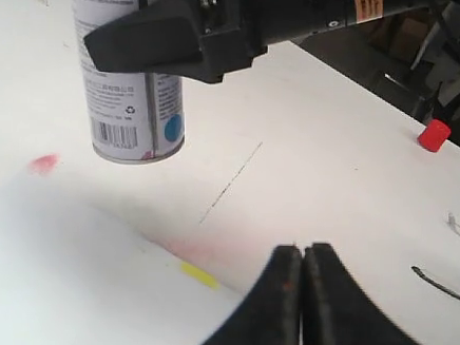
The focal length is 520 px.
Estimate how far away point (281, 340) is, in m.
0.076
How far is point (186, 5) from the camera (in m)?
0.237
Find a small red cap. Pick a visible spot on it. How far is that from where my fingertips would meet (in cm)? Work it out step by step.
Where the fingertips would meet: at (305, 302), depth ≈ 12.0 cm
Small red cap: at (434, 135), depth ≈ 74.2 cm
Forward = object depth − fingertip depth = 74.2 − 12.0 = 62.2 cm
Right of the fingertips ≈ 19.2 cm
Down from the fingertips ≈ -7.3 cm
Straight-line distance = √(forward² + right² + down²) = √(62.2² + 19.2² + (-7.3)²) = 65.5 cm
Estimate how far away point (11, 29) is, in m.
0.502
